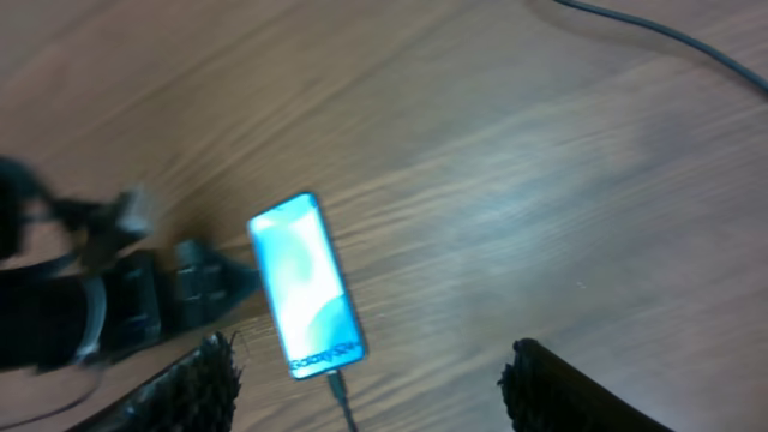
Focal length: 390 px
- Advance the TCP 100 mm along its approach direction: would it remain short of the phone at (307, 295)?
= yes
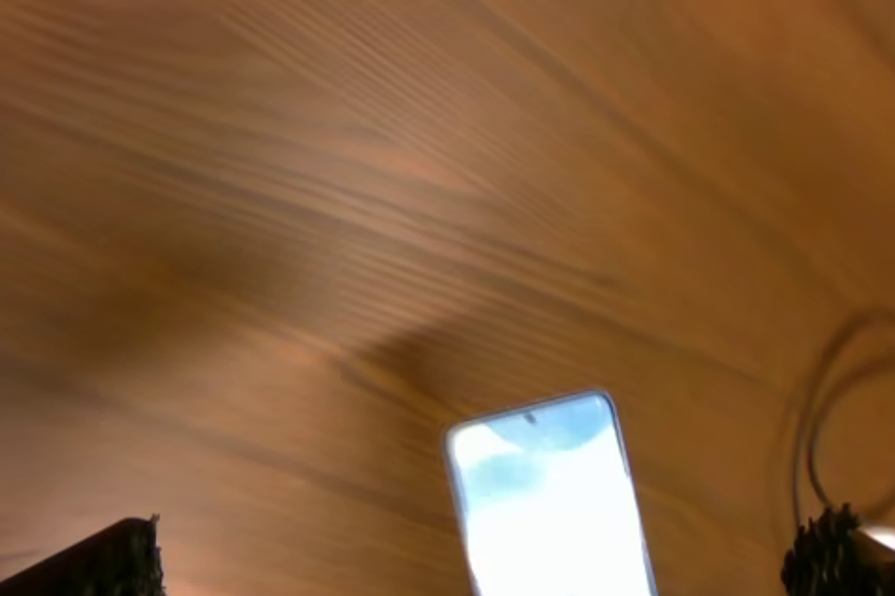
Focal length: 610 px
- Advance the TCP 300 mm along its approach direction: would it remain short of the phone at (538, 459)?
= no
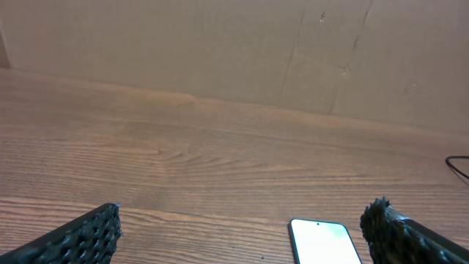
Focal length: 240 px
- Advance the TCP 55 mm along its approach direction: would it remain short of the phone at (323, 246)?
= yes
